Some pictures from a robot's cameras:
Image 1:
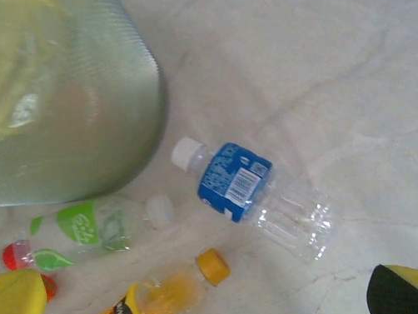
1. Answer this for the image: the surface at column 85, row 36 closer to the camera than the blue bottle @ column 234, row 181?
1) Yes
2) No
1
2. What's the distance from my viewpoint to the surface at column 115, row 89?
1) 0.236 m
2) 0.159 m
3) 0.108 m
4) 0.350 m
1
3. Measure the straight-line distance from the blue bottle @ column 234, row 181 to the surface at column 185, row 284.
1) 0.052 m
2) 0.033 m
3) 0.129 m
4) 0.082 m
3
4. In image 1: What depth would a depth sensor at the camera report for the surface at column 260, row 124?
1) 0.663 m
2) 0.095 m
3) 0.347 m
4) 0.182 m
3
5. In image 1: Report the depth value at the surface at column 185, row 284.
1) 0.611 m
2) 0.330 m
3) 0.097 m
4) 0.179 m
2
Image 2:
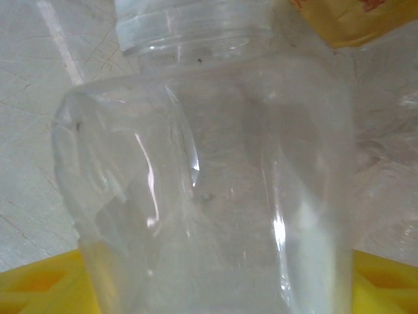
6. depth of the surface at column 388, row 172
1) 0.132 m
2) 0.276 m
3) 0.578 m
1
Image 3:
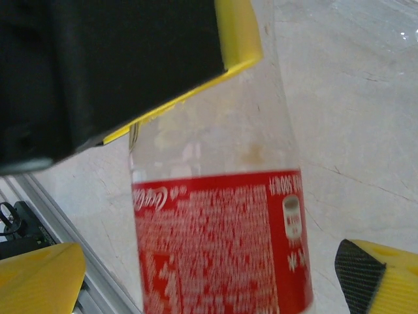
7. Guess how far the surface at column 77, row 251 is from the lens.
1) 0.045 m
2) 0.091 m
2
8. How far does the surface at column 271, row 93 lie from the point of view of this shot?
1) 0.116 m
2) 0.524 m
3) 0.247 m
3
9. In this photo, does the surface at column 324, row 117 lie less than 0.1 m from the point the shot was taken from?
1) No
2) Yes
1
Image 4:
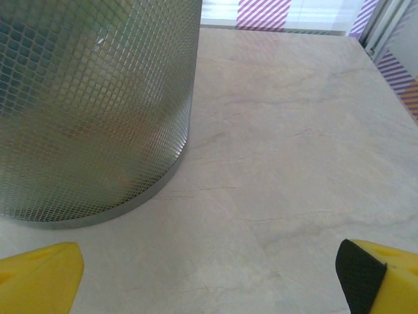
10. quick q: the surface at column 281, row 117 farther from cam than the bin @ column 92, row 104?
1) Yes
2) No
1
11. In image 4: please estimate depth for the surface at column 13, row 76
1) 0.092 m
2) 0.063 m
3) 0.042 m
1
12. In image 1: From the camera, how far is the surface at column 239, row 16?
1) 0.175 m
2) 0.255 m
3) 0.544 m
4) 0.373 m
4
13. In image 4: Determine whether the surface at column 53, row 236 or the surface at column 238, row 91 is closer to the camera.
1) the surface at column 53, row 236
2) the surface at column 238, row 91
1
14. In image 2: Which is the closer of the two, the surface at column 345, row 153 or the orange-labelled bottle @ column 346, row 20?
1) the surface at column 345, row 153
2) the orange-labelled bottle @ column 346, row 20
2
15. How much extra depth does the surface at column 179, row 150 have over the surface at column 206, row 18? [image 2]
0.022 m
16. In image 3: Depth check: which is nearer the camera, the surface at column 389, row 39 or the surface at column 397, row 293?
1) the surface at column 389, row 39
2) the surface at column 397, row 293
2
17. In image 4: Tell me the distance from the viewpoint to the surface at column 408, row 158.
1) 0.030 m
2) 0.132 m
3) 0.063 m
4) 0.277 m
4
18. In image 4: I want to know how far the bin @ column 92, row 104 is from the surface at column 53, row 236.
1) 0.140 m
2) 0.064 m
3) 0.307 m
1
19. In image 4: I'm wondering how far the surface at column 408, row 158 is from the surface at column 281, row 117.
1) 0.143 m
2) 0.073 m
1
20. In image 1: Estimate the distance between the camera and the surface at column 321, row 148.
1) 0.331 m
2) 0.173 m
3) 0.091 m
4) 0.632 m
1
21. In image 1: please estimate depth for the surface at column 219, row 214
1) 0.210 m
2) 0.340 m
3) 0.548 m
2
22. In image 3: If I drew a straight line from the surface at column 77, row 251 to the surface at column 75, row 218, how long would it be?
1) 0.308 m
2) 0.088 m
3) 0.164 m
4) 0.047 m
1
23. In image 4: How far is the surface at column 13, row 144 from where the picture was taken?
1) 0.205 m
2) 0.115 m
2
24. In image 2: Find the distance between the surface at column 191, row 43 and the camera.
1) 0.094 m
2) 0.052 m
1
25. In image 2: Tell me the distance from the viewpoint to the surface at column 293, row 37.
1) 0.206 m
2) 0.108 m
2
